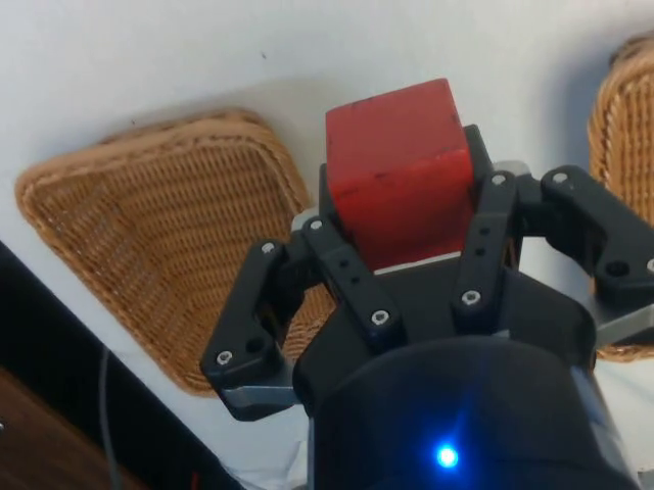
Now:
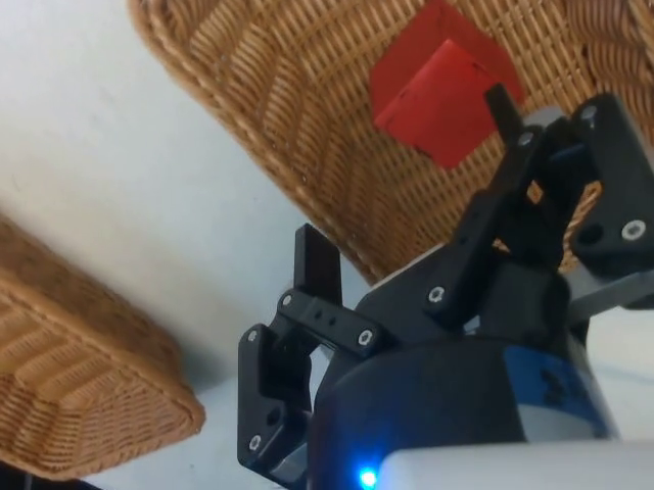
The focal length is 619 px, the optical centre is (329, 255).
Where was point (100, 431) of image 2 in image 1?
hidden
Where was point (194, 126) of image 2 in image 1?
[498, 150]
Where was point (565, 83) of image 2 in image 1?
out of view
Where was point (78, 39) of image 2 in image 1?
[466, 65]
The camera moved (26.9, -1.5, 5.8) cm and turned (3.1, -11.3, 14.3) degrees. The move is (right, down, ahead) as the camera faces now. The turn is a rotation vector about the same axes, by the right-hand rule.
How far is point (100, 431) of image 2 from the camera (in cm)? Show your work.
In image 1: hidden, so can't triangulate
Depth by eye ~ 54.4 cm
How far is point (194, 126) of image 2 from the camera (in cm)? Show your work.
In image 1: (498, 150)
Lens distortion: small
With the camera's turn undone = (498, 150) rotated by (-3.1, 11.3, -14.3) degrees = (605, 121)
Shift in x = 605 - 194 = 411 px
Pixels from centre = 605 - 329 = 276 px
Depth = (focal length * move right - pixels from centre * move ahead) / shift = (619 * 26.9 - 276 * 5.8) / 411 = (16651.1 - 1600.8) / 411 = 15050.3 / 411 = 36.6 cm
